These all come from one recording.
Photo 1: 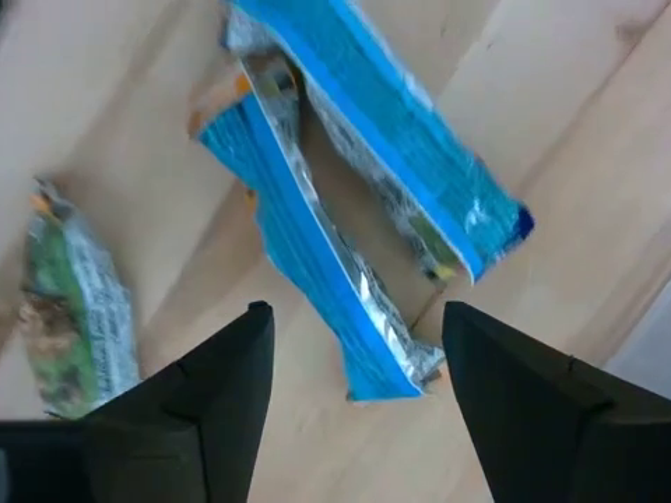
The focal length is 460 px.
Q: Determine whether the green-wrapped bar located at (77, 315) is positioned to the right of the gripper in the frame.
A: no
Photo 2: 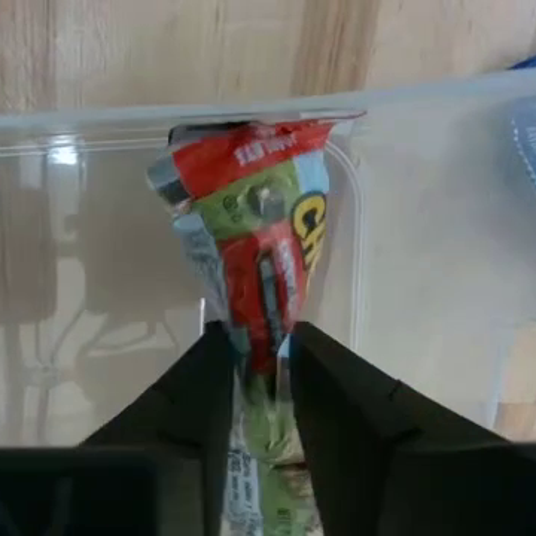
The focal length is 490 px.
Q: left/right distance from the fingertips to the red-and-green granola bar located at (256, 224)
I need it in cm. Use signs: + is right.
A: -0.5
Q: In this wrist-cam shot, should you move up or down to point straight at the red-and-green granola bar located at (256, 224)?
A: up
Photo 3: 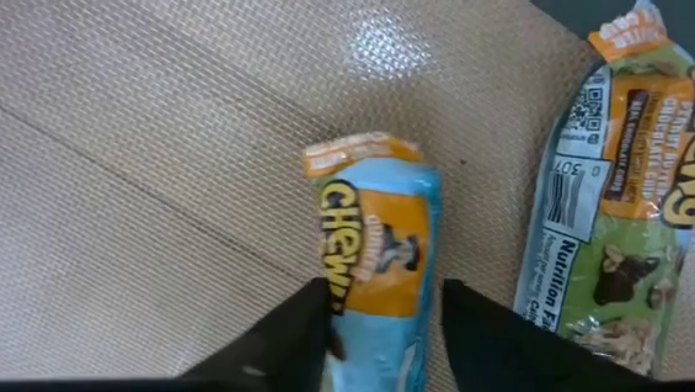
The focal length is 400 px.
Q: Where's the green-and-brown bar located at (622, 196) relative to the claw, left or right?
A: right
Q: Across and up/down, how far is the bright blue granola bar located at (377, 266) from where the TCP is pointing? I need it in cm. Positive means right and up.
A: [-0.4, +1.5]
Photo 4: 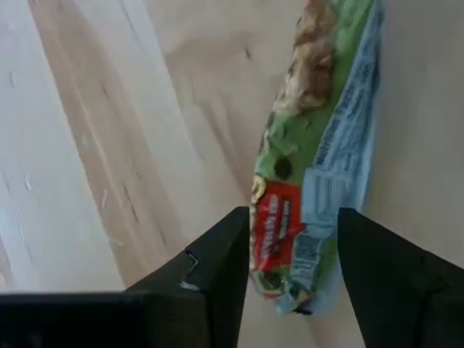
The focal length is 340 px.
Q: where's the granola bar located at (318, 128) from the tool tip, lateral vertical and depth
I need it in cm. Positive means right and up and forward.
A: [+0.9, +2.7, +1.6]
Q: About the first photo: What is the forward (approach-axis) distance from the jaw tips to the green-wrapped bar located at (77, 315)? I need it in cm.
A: 4.1
